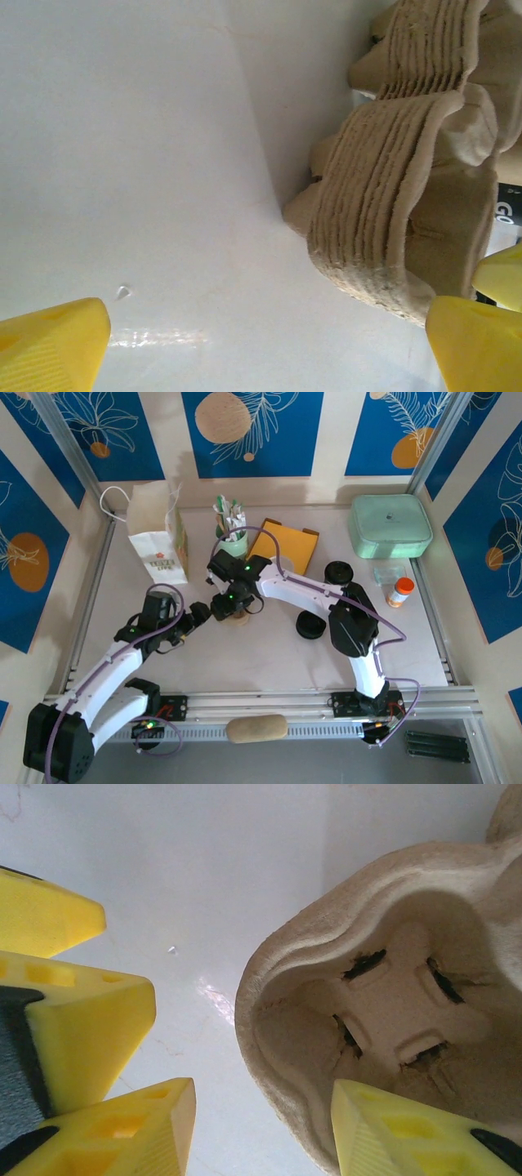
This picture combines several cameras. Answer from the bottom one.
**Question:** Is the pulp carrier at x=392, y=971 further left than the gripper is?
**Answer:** No.

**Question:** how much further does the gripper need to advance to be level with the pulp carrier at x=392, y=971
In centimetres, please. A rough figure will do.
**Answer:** 5 centimetres.

